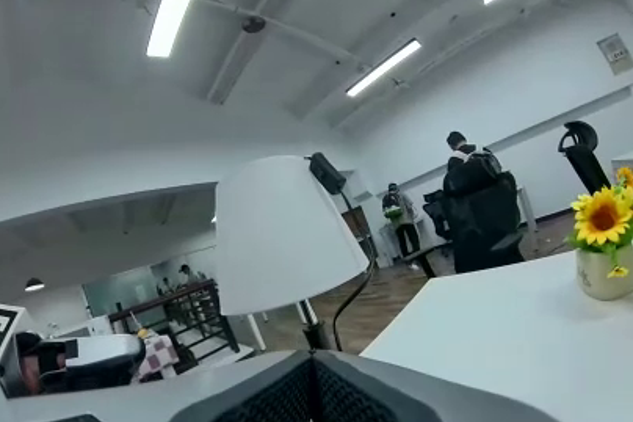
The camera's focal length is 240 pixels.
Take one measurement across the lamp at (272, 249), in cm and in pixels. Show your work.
Real size ≈ 16.6 cm
Edge pixels: (216, 282), (337, 212)
Size in pixels = √((337 − 216)² + (282 − 212)²) = 140 px
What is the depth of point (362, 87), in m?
2.875
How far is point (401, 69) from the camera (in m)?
3.044
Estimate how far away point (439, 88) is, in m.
3.060
